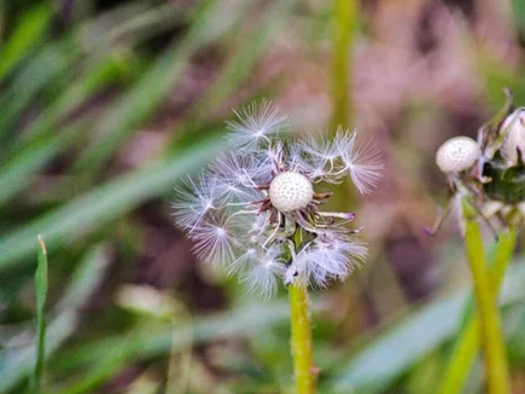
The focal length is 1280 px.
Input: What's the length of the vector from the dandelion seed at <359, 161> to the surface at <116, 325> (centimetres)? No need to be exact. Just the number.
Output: 15
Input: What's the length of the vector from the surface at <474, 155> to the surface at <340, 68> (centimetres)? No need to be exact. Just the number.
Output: 14
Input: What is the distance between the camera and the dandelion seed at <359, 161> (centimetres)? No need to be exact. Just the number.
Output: 23
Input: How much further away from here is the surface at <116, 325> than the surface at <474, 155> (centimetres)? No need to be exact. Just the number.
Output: 15
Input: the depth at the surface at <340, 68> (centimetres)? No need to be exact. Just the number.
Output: 34
